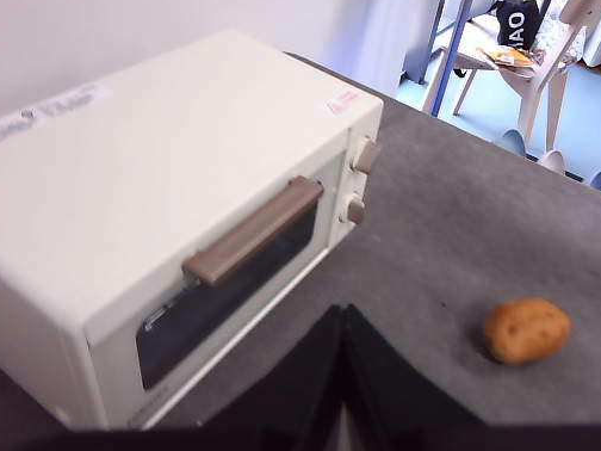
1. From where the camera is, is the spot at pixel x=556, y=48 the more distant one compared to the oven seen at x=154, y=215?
yep
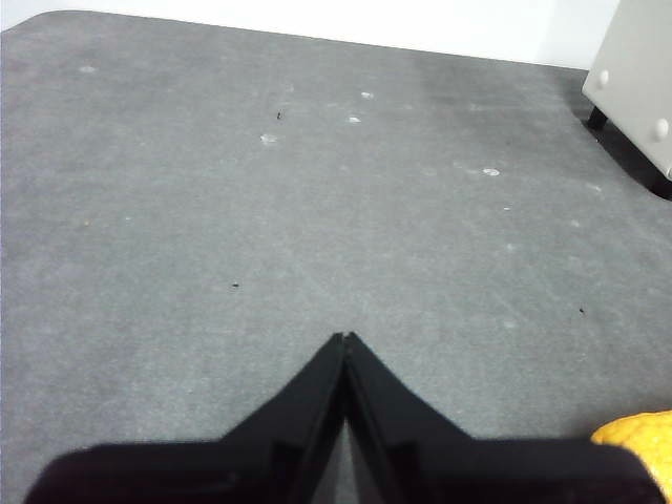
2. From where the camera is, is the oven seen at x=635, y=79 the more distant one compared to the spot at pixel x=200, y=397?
yep
